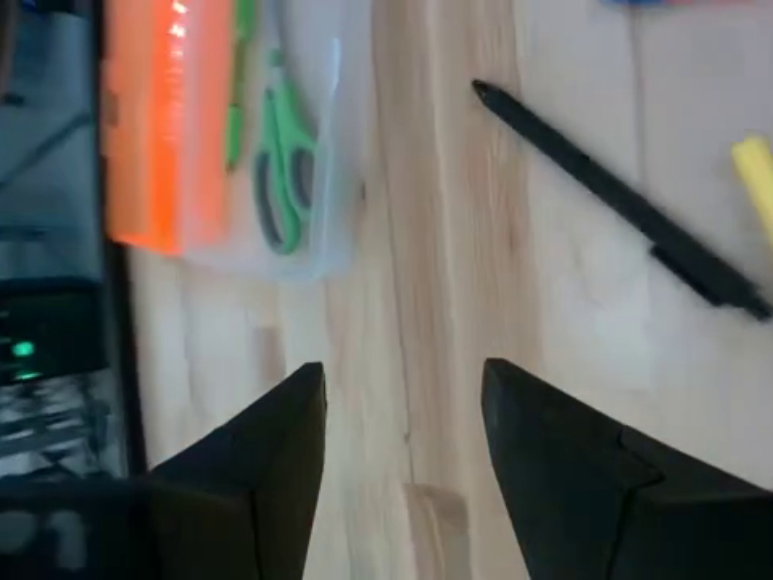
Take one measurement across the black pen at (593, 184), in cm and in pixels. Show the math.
True span ~ 14.0 cm
Edges: (473, 89), (765, 320)
Span in pixels = sqrt((765 - 473)**2 + (320 - 89)**2) = 372 px
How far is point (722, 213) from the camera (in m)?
0.17
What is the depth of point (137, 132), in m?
0.42
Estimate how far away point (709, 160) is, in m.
0.18
